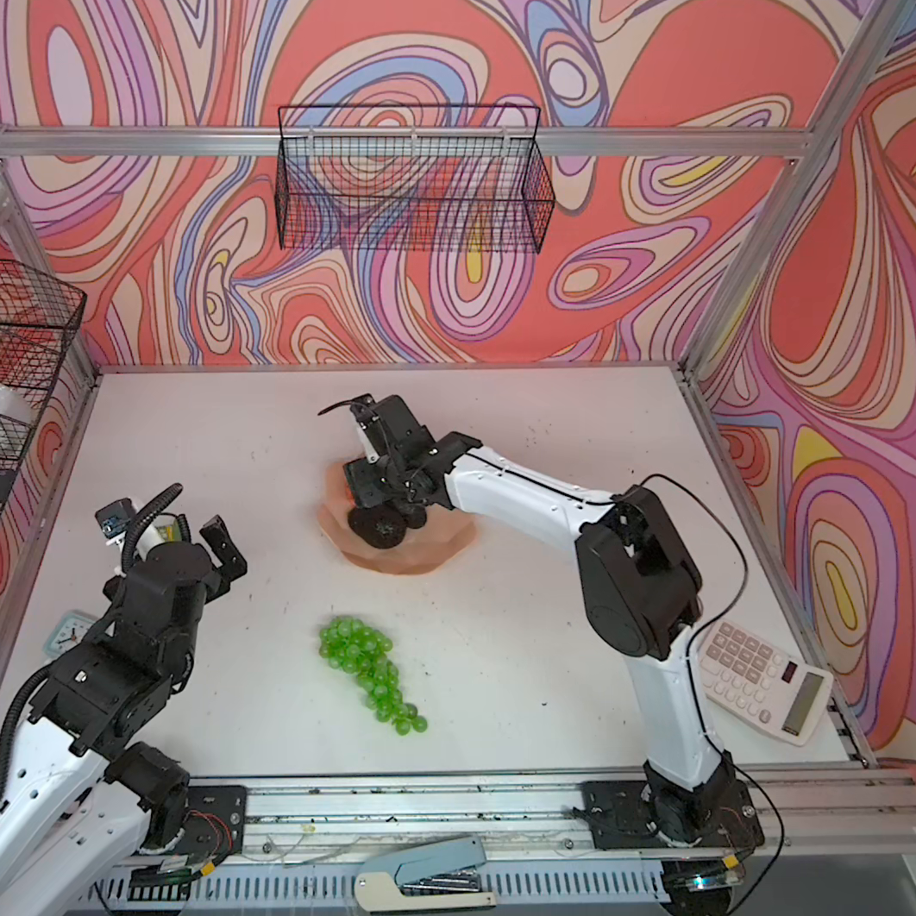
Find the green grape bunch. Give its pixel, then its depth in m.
(350, 645), 0.835 m
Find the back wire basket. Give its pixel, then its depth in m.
(451, 178), 1.000 m
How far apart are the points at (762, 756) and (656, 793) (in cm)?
24.4
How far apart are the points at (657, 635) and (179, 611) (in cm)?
41.2
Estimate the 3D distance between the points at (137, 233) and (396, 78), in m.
0.481
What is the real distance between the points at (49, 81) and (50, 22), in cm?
7.5
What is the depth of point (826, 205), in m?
0.934
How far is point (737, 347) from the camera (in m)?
1.151
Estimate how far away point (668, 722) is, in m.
0.615
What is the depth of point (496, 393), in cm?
121.6
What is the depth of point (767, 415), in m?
1.060
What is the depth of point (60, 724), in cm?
48.5
